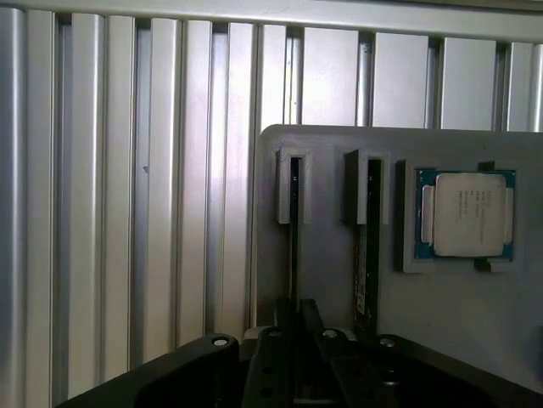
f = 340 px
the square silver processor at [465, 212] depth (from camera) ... 16.8cm
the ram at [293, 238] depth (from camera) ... 16.7cm
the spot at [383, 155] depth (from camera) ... 15.3cm
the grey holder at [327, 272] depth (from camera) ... 17.7cm
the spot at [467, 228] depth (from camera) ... 16.8cm
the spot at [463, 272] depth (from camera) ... 18.3cm
